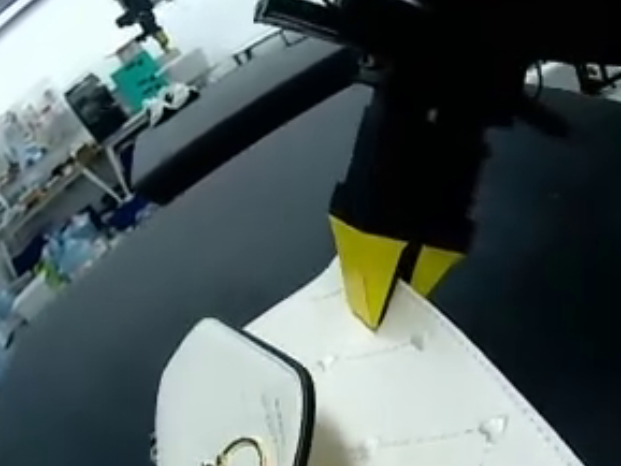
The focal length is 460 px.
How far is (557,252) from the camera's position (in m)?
0.222

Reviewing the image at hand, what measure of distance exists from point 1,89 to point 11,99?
18.3 centimetres

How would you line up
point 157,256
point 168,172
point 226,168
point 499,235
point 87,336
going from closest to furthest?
point 499,235, point 87,336, point 157,256, point 226,168, point 168,172

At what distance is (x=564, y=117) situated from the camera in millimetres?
329

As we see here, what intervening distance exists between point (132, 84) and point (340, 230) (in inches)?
173.98

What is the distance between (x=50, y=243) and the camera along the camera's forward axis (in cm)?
353.2

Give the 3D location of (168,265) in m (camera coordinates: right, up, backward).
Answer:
(-0.154, -0.032, -0.480)

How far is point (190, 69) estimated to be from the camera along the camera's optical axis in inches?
162.12

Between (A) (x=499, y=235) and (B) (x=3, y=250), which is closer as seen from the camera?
(A) (x=499, y=235)

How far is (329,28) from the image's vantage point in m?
0.139

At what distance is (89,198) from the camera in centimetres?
408.6

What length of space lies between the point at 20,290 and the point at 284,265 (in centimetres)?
414.6

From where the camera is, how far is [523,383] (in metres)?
0.171

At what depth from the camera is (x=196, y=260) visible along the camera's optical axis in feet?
1.468

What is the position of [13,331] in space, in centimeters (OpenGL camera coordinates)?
(-264.9, -76.1, -337.7)

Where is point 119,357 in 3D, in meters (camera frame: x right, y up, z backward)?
(-0.170, -0.106, -0.368)

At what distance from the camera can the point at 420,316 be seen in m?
0.164

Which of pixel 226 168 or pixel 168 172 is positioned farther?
pixel 168 172

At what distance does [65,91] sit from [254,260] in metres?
4.605

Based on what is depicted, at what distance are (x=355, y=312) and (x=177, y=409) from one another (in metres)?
0.087

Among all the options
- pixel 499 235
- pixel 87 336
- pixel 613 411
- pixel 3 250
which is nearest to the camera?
pixel 613 411

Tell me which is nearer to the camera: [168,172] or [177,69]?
[168,172]

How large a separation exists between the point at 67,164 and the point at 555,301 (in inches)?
181.49
